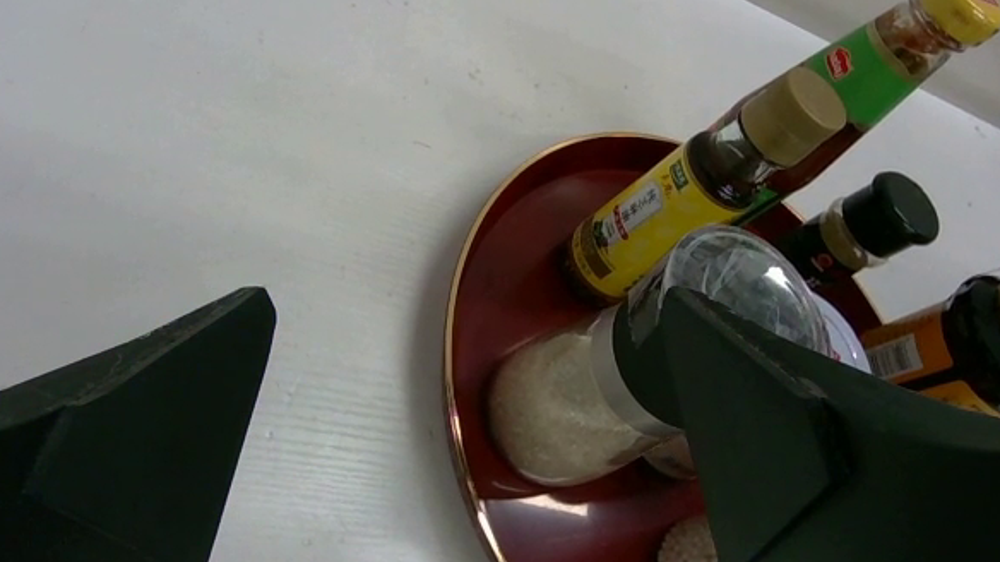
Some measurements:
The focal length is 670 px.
- Along the gripper's pointing direction, would the red-lidded jar lie beyond a 110 mm advance?
- Nope
- left/right distance from the fingertips to the red-lidded jar
- Right: 218 mm
